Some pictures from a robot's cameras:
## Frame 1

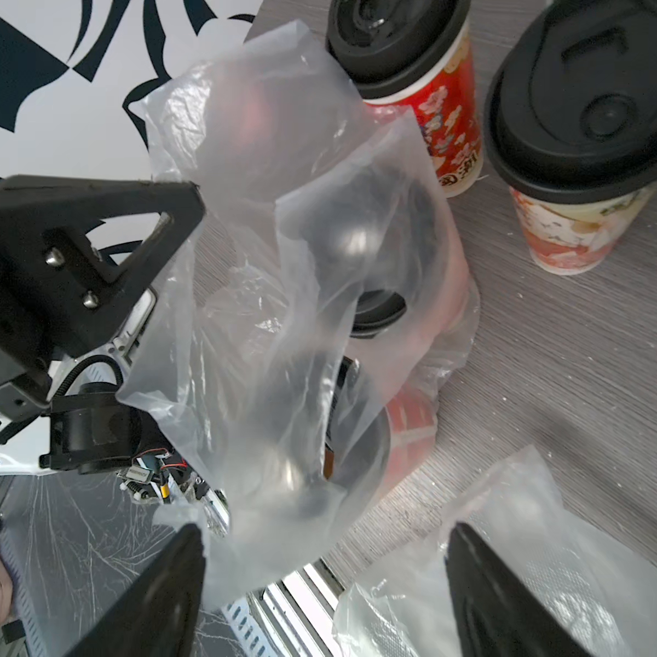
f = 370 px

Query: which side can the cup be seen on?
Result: right
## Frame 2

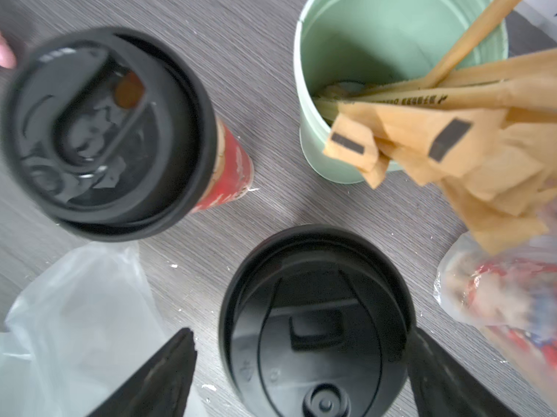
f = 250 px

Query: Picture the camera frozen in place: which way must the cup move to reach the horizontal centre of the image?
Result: right
